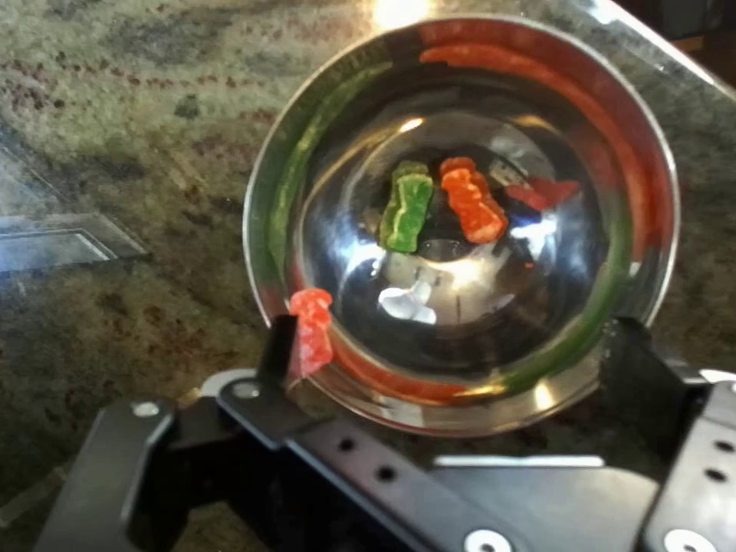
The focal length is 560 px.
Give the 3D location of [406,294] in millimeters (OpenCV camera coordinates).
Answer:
(14, 7, 209)

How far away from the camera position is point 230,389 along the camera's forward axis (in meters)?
0.113

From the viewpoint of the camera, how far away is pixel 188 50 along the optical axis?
23.1 centimetres

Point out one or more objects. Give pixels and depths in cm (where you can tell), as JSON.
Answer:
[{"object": "green gummy bear", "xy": [407, 207], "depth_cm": 20.4}, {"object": "silver bowl", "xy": [537, 307]}, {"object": "red gummy bear", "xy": [313, 330]}, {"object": "orange-red gummy bear", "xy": [473, 201], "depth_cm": 20.2}]

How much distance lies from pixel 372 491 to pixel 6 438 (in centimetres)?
26.5

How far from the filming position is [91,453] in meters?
0.093

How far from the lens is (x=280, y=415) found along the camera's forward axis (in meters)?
0.105

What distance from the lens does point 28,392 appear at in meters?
0.265

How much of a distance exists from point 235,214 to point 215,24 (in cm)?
7.7

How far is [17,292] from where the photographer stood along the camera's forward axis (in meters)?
0.259

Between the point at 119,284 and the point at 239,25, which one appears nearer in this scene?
the point at 239,25

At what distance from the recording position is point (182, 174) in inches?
9.38

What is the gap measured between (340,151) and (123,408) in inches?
4.72

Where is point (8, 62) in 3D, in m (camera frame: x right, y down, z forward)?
(-0.161, -0.096, 0.245)

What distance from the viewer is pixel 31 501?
272mm

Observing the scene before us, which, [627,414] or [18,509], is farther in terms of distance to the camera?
[18,509]

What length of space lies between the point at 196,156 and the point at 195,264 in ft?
0.153

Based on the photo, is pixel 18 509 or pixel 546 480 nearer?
pixel 546 480
